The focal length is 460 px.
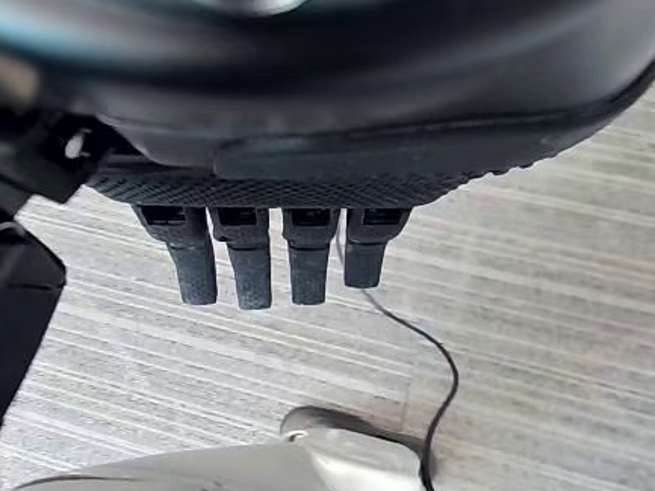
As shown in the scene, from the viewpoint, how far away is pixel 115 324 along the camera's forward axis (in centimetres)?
58.8

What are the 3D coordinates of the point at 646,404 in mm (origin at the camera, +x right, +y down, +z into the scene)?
(349, 174, 522)

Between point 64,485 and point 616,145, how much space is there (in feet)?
2.087

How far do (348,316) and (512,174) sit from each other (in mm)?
262

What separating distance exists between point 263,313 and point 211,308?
7.1cm

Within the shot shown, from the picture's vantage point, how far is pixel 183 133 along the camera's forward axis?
0.196 ft

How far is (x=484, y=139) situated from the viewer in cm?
6.9

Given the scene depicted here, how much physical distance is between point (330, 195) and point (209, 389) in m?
0.529

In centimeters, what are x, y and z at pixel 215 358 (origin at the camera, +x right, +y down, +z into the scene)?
(-14.2, 14.4, 56.9)

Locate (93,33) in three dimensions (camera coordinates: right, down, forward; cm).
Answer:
(-2.4, -2.1, 4.5)

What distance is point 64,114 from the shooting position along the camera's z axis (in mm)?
61

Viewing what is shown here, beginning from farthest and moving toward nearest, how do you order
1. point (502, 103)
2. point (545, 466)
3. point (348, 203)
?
1. point (545, 466)
2. point (348, 203)
3. point (502, 103)

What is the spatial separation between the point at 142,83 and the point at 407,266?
1.721ft

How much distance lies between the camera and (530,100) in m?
0.064

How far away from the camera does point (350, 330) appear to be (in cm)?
55.5

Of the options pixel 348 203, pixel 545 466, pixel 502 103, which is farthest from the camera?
pixel 545 466

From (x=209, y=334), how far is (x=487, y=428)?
34.8cm

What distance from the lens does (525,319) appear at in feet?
1.778

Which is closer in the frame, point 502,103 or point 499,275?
point 502,103

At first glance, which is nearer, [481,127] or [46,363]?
[481,127]

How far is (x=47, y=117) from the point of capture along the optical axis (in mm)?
60

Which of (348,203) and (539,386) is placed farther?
(539,386)

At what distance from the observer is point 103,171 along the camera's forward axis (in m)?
0.078
